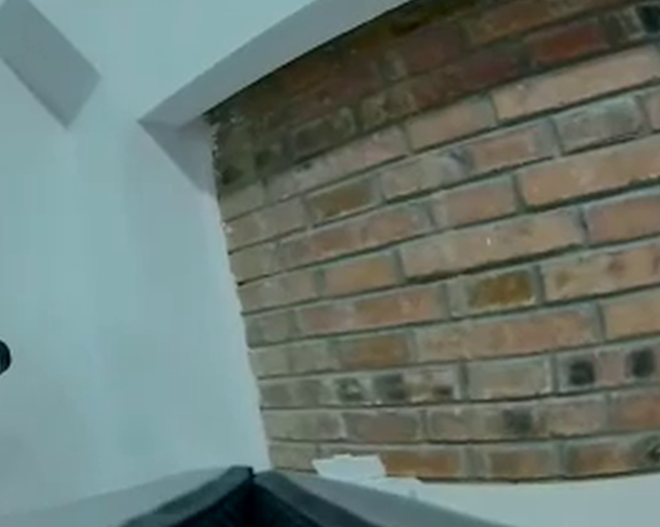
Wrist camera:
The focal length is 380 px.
Question: Could you tell me how far apart the surface at (121,355) and the surface at (151,236) really are in m? Round it. Answer in a sentence.
Answer: The surface at (121,355) and the surface at (151,236) are 0.20 metres apart.

Question: What distance is the surface at (313,320) from the camera at in m? Round it. Answer in a sentence.
Answer: Looking through the camera, the surface at (313,320) is about 0.62 metres away.

Question: What's the range from the camera to the surface at (241,66) in m? Round it. Answer in a sentence.
Answer: From where the picture was taken, the surface at (241,66) is about 0.53 metres away.

